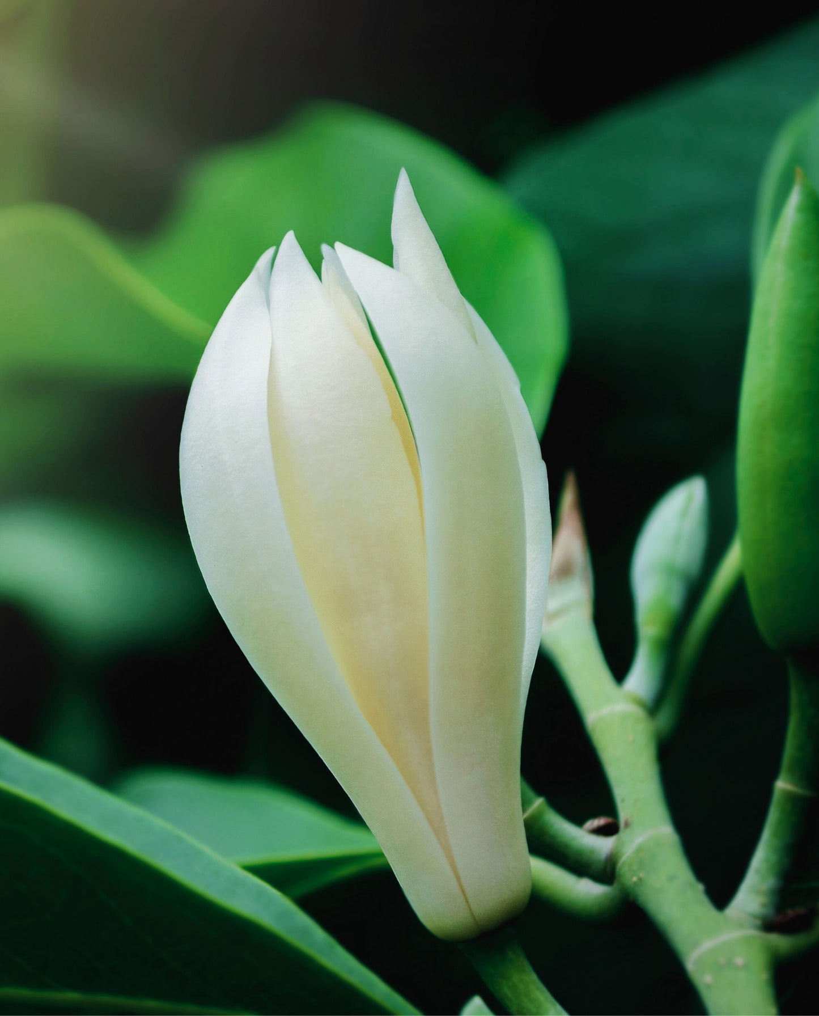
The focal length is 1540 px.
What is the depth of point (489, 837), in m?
0.092
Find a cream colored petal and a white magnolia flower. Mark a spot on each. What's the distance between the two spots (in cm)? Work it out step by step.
Cream colored petal: at (281, 597), depth ≈ 8.8 cm
White magnolia flower: at (382, 546), depth ≈ 8.9 cm
Gap in the image plane ≈ 0.6 cm
Depth gap = 8.9 - 8.8 = 0.1 cm
Straight-line distance = sqrt(gap in the image plane^2 + depth gap^2) = sqrt(0.6^2 + 0.1^2) = 0.6 cm
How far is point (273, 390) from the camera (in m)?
0.089
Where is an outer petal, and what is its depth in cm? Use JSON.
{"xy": [463, 580], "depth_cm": 8.8}
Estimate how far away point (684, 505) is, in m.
0.131
